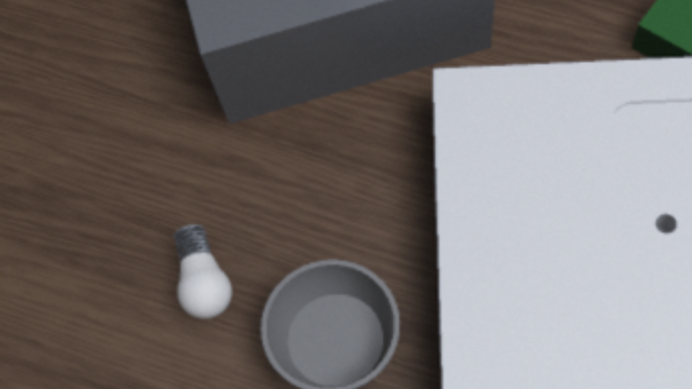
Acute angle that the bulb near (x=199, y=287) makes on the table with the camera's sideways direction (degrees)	74°
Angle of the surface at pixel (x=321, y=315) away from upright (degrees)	90°
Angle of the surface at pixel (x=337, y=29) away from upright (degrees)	0°
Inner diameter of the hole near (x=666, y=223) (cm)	1.0 centimeters
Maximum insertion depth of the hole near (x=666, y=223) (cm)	1.7 centimeters
